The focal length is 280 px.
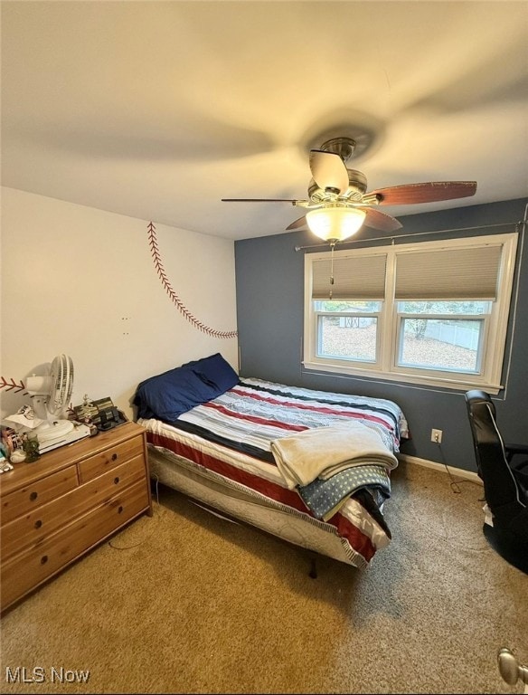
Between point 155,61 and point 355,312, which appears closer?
point 155,61

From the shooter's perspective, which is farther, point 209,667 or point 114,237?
point 114,237

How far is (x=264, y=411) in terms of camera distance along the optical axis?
2426 mm

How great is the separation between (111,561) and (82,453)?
67cm

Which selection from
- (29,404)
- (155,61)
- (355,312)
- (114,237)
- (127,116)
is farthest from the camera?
(355,312)

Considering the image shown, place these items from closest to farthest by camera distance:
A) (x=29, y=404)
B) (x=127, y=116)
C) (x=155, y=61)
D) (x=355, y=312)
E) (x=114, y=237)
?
(x=155, y=61) → (x=127, y=116) → (x=29, y=404) → (x=114, y=237) → (x=355, y=312)

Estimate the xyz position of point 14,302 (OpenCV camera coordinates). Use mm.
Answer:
(-1596, -287, 1769)

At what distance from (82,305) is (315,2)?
7.00 feet

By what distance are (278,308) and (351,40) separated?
2435 mm

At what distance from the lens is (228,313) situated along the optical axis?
3410 millimetres

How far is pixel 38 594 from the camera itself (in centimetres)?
148

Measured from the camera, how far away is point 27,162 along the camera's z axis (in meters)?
1.40

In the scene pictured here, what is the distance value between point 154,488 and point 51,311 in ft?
5.18

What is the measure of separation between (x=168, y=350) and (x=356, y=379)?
76.3 inches

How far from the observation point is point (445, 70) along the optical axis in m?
0.87

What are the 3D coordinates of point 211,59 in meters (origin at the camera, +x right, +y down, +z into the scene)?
(-0.16, -0.87, 0.83)

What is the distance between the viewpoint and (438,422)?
2471 mm

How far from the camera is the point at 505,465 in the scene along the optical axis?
58.6 inches

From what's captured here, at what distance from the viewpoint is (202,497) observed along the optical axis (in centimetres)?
196

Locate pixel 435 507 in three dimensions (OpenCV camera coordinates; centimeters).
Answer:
(129, 120, 207)

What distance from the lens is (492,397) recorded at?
2.26 m

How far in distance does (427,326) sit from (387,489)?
162 cm

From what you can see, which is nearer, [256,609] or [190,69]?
[190,69]
